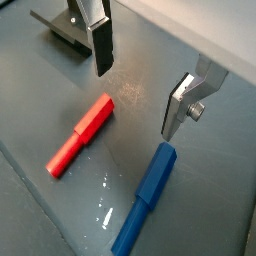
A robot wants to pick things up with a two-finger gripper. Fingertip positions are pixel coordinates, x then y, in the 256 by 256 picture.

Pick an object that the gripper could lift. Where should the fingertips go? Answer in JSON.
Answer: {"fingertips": [[90, 106], [112, 132]]}

